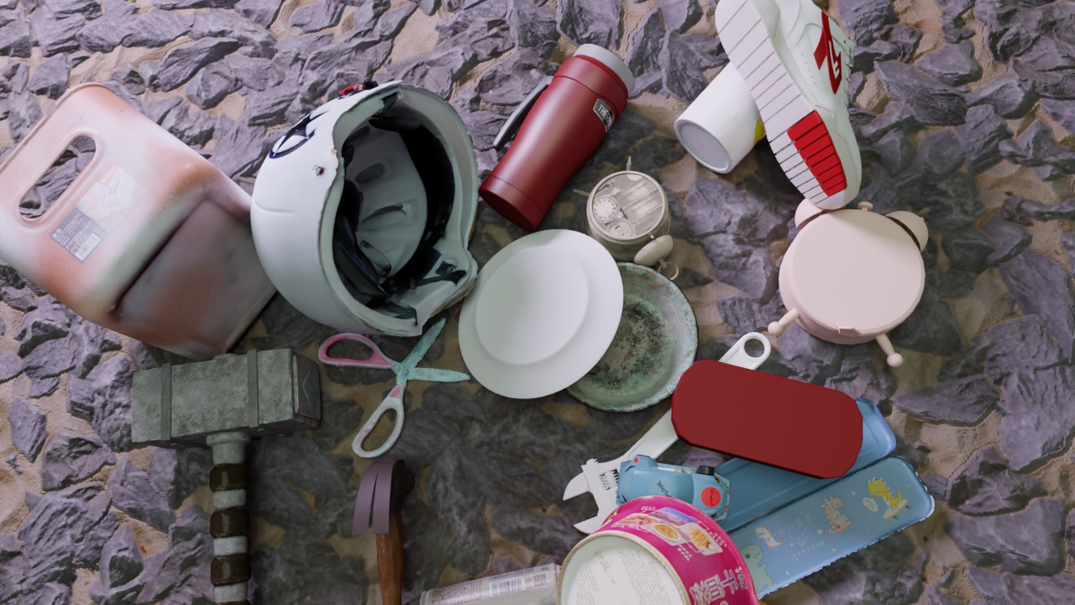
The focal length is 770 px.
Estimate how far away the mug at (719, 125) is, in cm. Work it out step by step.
Edges: (750, 91), (690, 155)
Actual size across the line of sight ≈ 9.4 cm
Apparent size = √((750 − 690)² + (155 − 91)²) = 88 px
Depth = focal length × actual size ÷ apparent size = 770 × 9.4 ÷ 88 = 82.2 cm
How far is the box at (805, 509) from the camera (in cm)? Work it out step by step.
Edges: (719, 524), (895, 439)
Actual size across the line of sight ≈ 18.9 cm
Apparent size = √((895 − 719)² + (524 − 439)²) = 195 px
Depth = focal length × actual size ÷ apparent size = 770 × 18.9 ÷ 195 = 74.6 cm
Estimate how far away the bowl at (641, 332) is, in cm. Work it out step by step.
Edges: (655, 270), (598, 410)
Actual size across the line of sight ≈ 15.5 cm
Apparent size = √((655 − 598)² + (410 − 270)²) = 151 px
Depth = focal length × actual size ÷ apparent size = 770 × 15.5 ÷ 151 = 79.0 cm
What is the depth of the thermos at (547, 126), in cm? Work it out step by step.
Edges: (613, 52), (495, 210)
Actual size across the line of sight ≈ 21.7 cm
Apparent size = √((613 − 495)² + (210 − 52)²) = 197 px
Depth = focal length × actual size ÷ apparent size = 770 × 21.7 ÷ 197 = 84.8 cm
